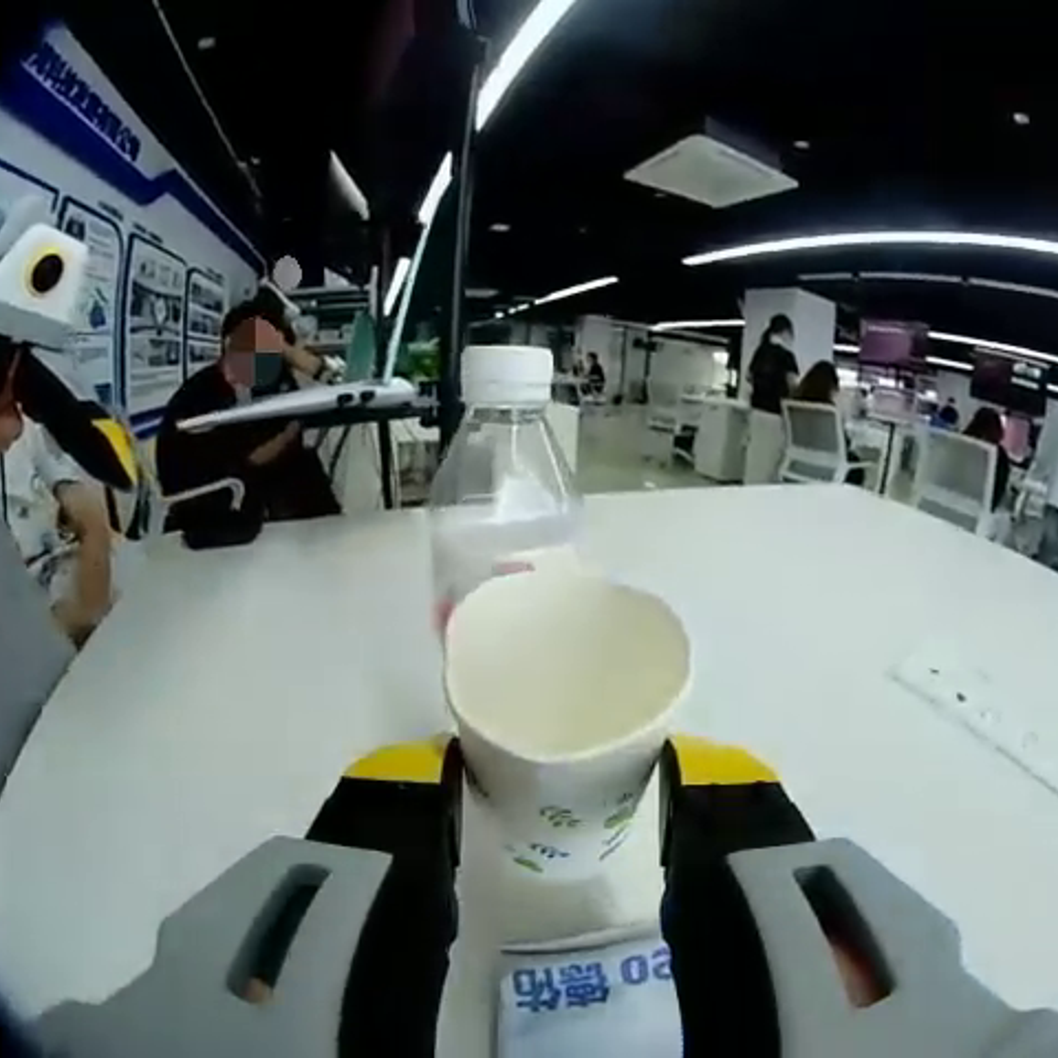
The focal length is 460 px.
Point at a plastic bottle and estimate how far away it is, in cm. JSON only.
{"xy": [503, 501], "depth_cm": 14.9}
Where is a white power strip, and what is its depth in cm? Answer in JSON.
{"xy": [935, 673], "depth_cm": 24.5}
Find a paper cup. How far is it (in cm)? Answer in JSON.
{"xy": [563, 770], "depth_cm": 7.6}
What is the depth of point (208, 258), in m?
2.382
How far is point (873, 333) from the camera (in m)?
2.550
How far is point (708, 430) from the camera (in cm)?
413.5
